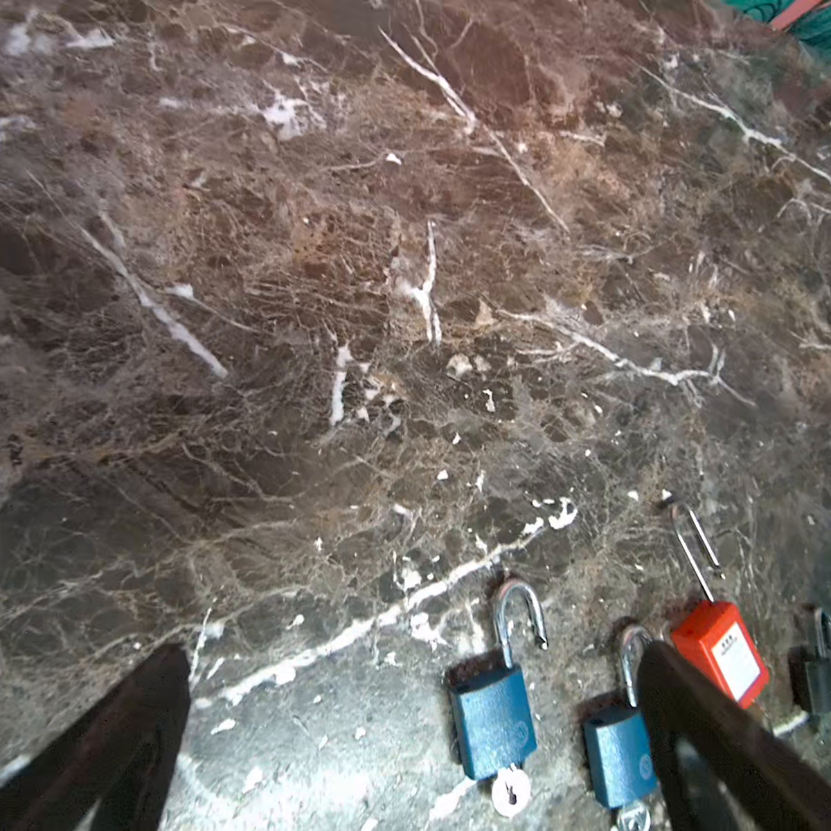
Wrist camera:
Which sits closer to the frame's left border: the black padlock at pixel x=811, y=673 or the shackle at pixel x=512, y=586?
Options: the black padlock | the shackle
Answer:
the shackle
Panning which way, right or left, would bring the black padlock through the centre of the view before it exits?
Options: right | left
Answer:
right
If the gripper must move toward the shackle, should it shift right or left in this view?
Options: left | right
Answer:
right
